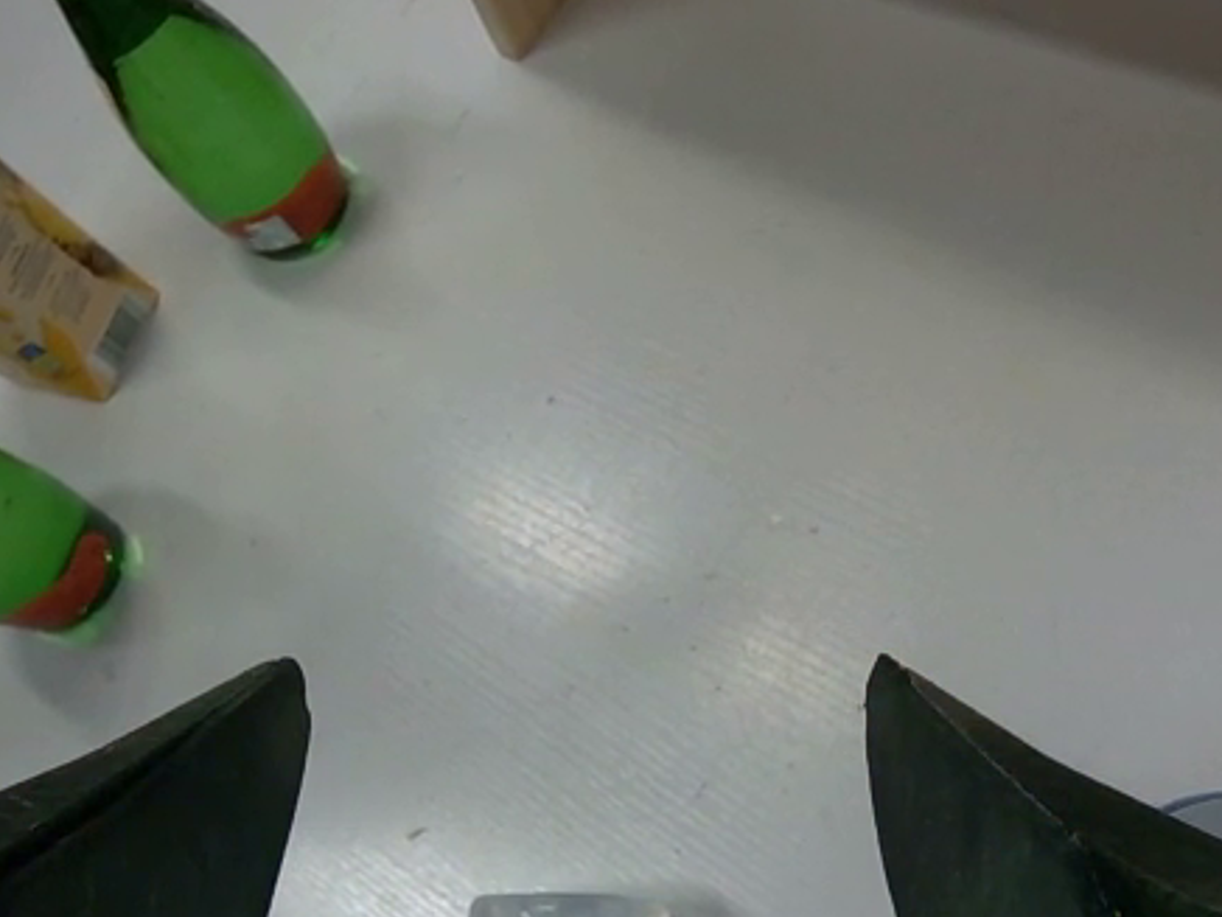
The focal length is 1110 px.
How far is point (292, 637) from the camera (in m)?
0.455
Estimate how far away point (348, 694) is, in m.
0.440
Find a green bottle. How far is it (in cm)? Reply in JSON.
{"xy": [200, 96], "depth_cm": 43.2}
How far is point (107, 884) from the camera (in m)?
0.093
